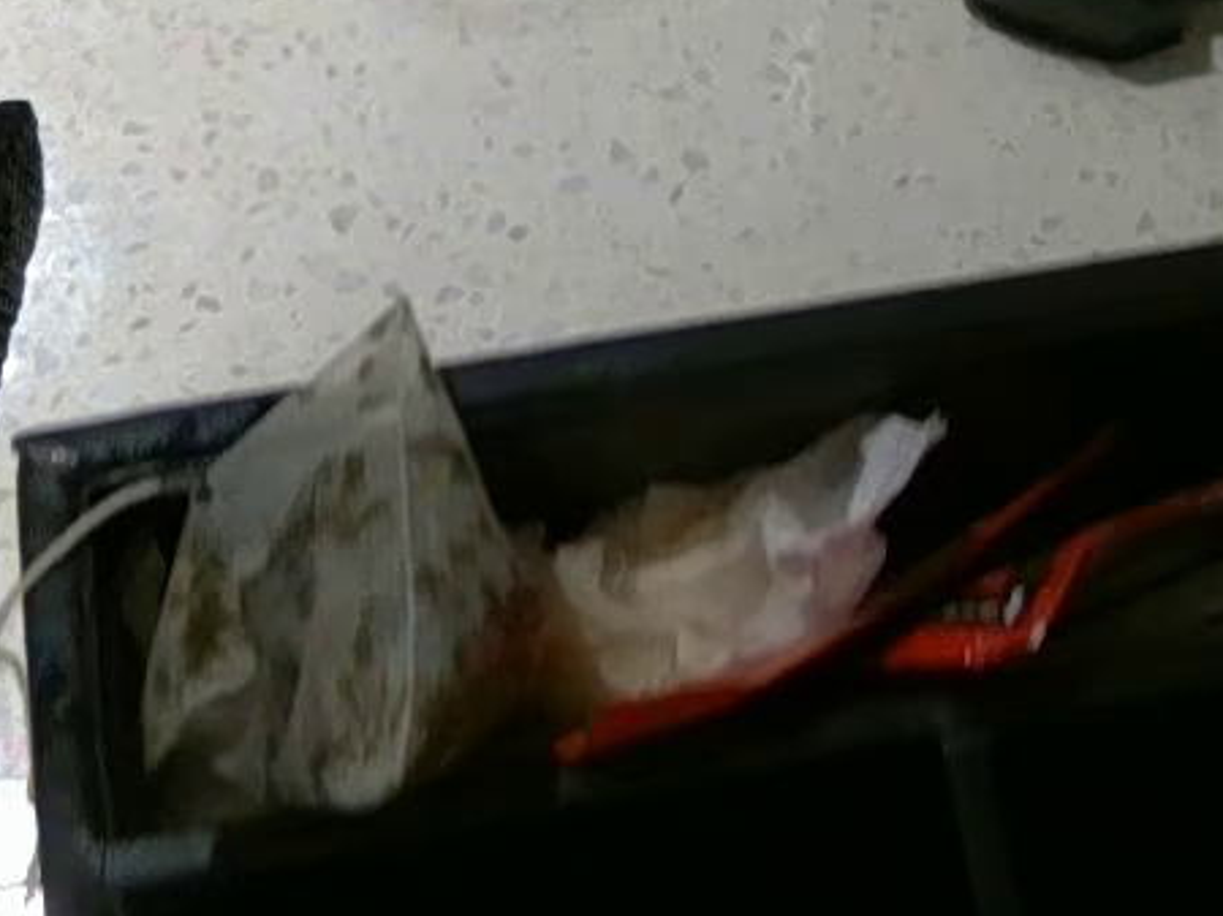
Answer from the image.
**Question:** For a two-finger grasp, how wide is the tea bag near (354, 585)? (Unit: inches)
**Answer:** approximately 1.4 inches

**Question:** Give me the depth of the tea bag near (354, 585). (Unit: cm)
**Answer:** approximately 15.1 centimetres

